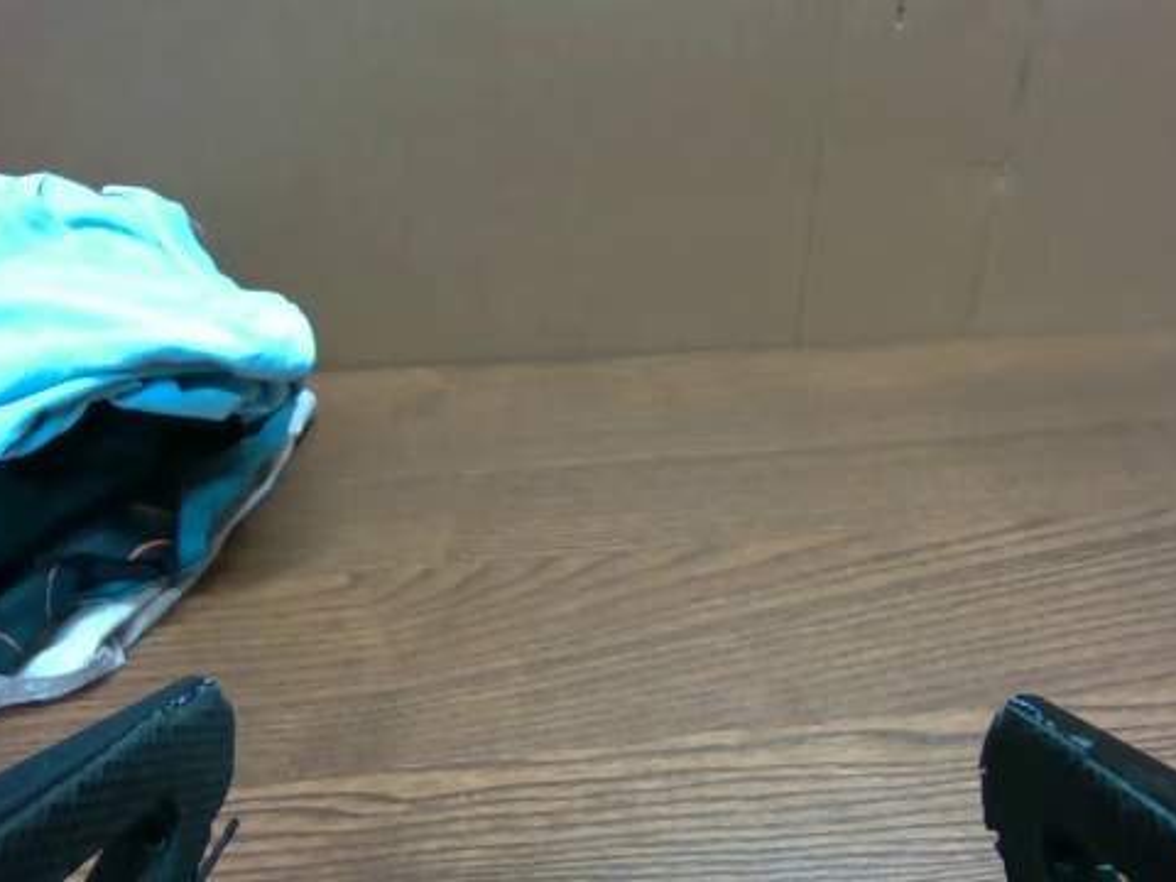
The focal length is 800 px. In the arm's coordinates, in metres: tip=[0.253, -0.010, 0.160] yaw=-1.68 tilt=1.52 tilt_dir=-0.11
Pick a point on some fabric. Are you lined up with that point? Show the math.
Fabric: at (33, 297)
Going straight down, the gripper lands: below the image
Offset right in the image ≈ -0.232 m
Offset up in the image ≈ 0.236 m
Image right, in the arm's axes = (cos(yaw), sin(yaw)) = (cos(-1.68), sin(-1.68)) = (-0.109, -0.994)
Image up, in the arm's axes = (-sin(yaw), cos(yaw)) = (0.994, -0.109)
Move = offset right × image right + offset up × image up = -0.232 × (-0.109, -0.994) + 0.236 × (0.994, -0.109) = (0.260, 0.205) m
New position = tip + move = (0.253, -0.010) + (0.260, 0.205) = (0.513, 0.195) m
Distance to move = √(0.260² + 0.205²) = 0.331 m
Lined up (within 0.02 m)? 0.331 ≥ 0.02, so no
